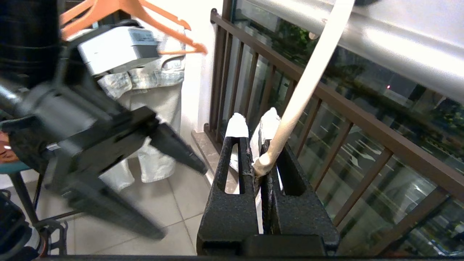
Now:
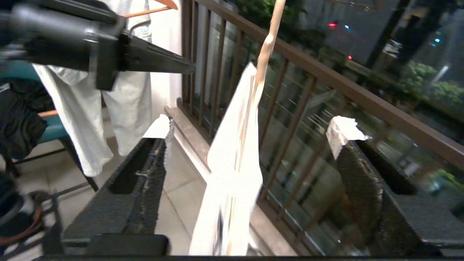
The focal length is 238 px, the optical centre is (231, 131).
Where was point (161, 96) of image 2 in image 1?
[189, 120]
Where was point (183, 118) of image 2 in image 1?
[208, 144]
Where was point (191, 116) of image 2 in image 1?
[216, 143]
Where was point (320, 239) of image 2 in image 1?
out of view
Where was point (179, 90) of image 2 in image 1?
[207, 116]
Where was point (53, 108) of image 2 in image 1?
hidden
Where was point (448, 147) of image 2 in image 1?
out of view
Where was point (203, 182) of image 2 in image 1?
hidden
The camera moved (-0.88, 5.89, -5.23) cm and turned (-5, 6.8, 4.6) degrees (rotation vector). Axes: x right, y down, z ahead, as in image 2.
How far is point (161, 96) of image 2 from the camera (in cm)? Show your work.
Match in image 1: (189, 120)
Lens distortion: small
Corrected for the turn = (189, 120) rotated by (5, -6.8, -4.6) degrees = (157, 103)
Parallax in y = 103 − 96 = 7 px, too small to triangulate
Estimated depth ≈ 169.2 cm
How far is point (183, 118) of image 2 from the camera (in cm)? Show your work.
Match in image 1: (208, 144)
Lens distortion: small
Corrected for the turn = (208, 144) rotated by (5, -6.8, -4.6) degrees = (179, 126)
Parallax in y = 126 − 118 = 8 px, too small to triangulate
Estimated depth ≈ 161.7 cm
